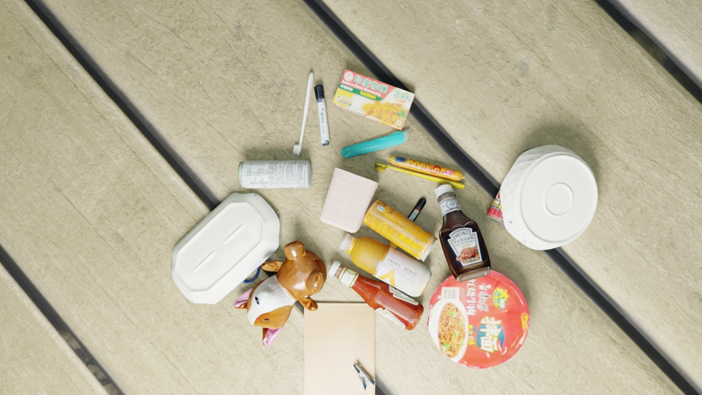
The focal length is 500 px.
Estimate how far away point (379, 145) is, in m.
1.049
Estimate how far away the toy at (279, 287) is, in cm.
100.9
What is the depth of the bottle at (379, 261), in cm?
101.4
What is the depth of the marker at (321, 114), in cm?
106.5
